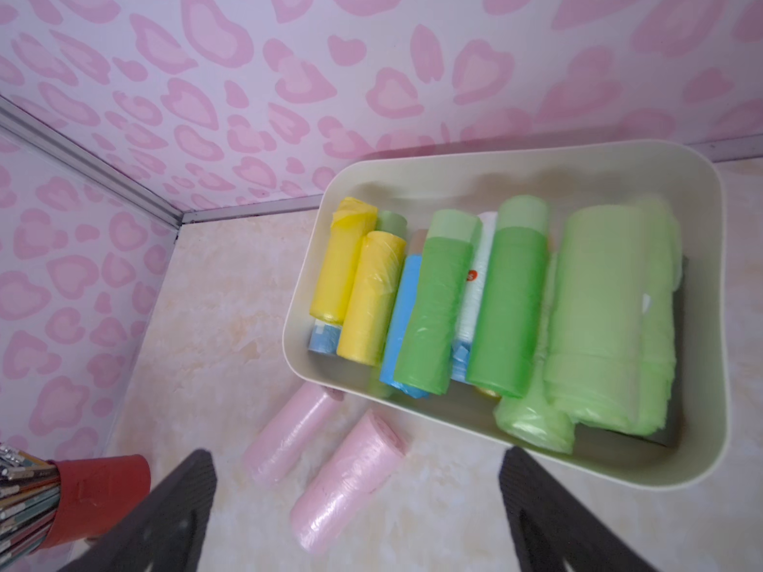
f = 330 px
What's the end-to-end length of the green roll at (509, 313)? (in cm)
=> It comes to about 14.8 cm.
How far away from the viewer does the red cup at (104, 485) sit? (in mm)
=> Somewhere near 431 mm.
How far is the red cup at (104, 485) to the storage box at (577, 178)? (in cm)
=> 66.0 cm
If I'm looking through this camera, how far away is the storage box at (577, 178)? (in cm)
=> The depth is 32.4 cm.
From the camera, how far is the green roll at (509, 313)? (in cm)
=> It's roughly 24.5 cm from the lens.
